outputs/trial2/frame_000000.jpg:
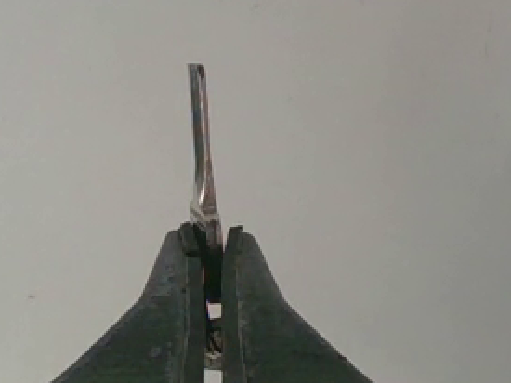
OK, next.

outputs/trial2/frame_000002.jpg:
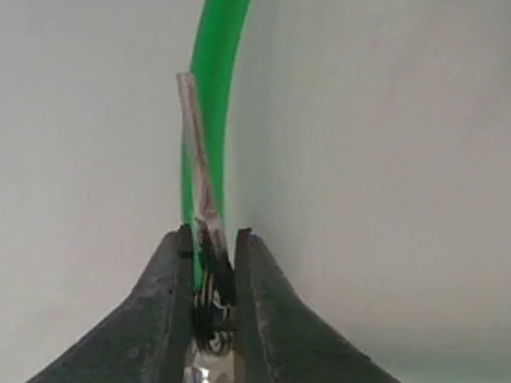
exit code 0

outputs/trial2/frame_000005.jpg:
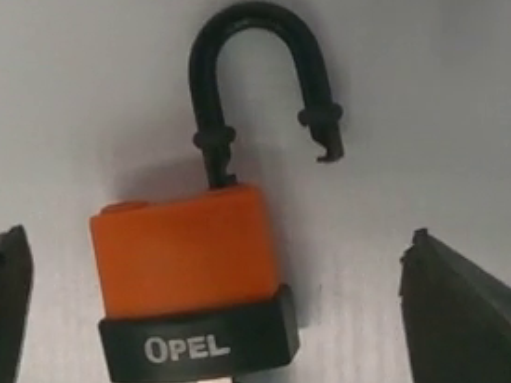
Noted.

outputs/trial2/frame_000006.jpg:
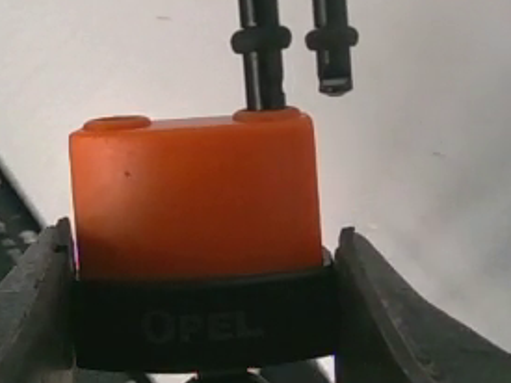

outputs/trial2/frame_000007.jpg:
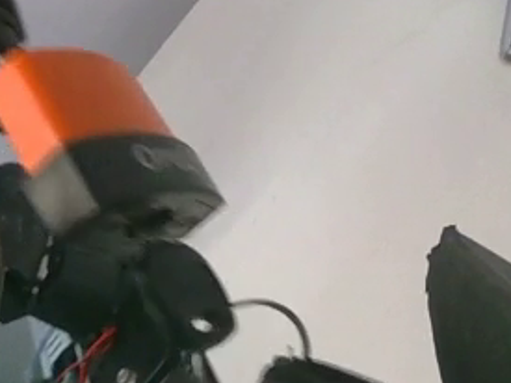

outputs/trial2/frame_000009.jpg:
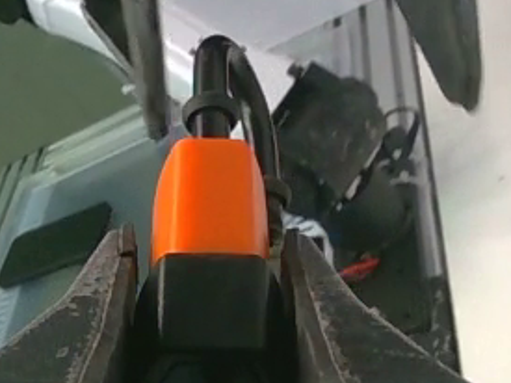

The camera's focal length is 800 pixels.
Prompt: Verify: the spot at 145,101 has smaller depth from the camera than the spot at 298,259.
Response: No

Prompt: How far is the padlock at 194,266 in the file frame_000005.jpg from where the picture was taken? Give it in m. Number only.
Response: 0.186

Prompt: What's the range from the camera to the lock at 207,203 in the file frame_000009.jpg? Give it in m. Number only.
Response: 0.118

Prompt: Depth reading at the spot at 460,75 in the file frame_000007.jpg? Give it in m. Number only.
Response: 0.457

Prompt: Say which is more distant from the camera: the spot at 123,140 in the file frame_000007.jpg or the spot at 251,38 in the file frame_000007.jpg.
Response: spot at 251,38 in the file frame_000007.jpg

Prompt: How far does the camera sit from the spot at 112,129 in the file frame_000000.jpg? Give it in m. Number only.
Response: 0.328

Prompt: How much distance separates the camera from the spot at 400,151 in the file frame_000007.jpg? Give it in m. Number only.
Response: 0.462

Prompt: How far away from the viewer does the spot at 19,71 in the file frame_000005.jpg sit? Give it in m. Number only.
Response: 0.206

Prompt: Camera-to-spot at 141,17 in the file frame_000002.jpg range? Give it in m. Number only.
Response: 0.276

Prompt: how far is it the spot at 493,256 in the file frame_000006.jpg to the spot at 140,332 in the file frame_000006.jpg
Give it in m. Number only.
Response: 0.135

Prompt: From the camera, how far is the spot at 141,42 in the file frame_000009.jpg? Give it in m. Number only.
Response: 0.183

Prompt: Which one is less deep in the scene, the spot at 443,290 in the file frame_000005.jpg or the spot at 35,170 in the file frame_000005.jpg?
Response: spot at 443,290 in the file frame_000005.jpg

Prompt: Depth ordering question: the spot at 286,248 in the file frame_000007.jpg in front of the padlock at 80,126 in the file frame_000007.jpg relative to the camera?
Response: No

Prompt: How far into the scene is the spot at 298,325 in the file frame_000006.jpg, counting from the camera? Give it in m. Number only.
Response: 0.131

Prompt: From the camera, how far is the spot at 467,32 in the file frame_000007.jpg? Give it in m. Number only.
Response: 0.469

